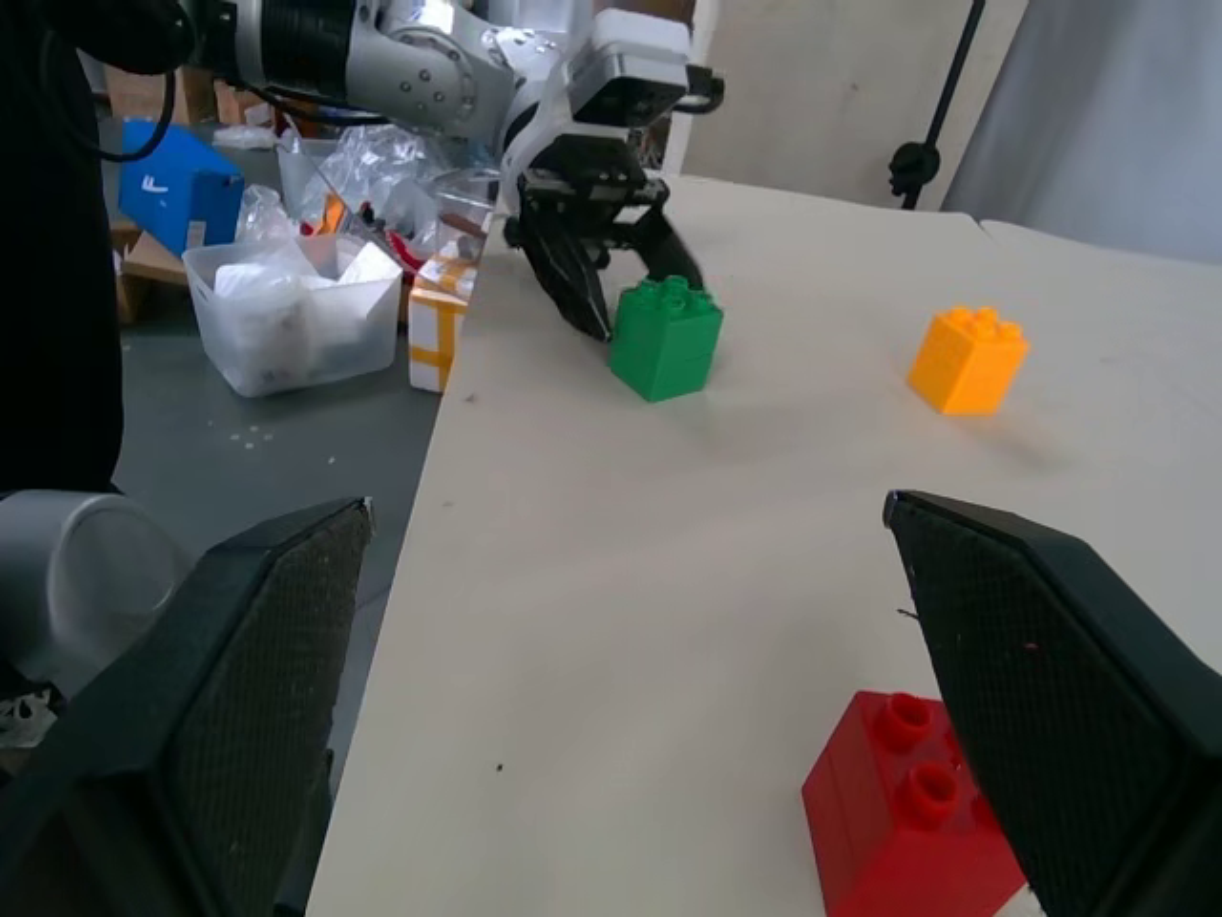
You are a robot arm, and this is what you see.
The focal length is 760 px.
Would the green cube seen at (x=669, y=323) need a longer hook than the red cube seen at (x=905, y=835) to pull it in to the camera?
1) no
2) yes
2) yes

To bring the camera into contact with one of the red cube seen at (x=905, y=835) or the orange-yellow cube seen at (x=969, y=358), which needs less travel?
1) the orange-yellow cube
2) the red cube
2) the red cube

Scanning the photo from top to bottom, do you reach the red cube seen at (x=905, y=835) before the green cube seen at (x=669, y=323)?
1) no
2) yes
1) no

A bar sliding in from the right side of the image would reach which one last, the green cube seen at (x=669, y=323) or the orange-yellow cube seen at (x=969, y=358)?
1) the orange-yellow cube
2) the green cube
2) the green cube

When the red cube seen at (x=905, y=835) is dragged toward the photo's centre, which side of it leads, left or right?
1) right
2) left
2) left

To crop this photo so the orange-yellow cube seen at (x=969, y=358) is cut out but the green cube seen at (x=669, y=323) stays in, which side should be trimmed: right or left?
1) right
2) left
1) right

